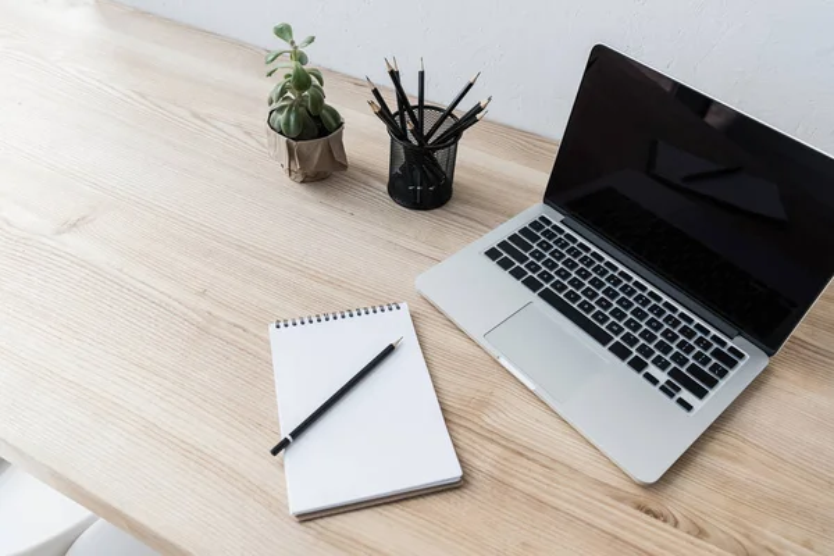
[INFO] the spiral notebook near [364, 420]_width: 14cm
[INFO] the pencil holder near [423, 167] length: 11cm
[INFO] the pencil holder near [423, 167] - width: 7cm
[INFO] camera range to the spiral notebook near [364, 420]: 79cm
